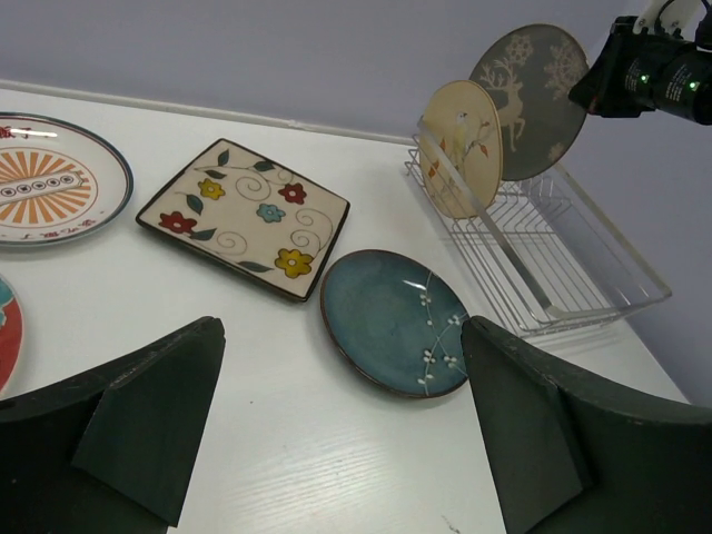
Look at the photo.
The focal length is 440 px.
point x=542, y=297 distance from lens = 0.562 meters.
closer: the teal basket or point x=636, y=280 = Can't see any teal basket.
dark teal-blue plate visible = Yes.
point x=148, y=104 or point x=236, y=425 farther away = Point x=148, y=104.
